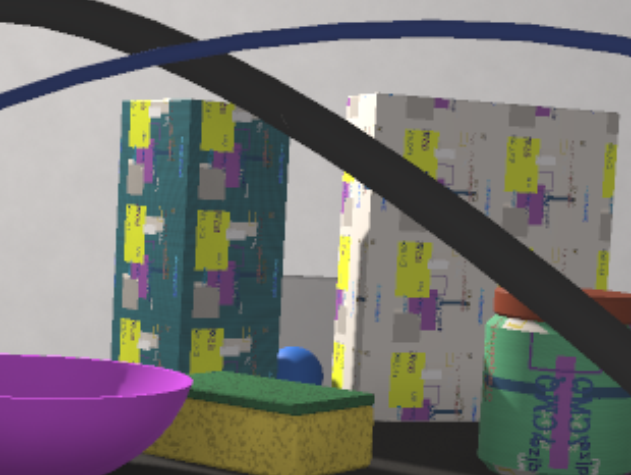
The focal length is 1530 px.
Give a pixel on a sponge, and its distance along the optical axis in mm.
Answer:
(269, 427), 761 mm

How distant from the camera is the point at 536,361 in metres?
0.78

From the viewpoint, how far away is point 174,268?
0.93 m

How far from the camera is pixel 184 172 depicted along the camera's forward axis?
91.9 centimetres

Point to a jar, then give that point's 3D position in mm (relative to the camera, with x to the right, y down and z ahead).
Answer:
(554, 400), at (123, 83, 779)

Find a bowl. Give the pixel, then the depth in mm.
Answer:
[49,427], 671 mm

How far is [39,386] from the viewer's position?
2.665 feet

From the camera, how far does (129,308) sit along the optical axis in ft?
3.17
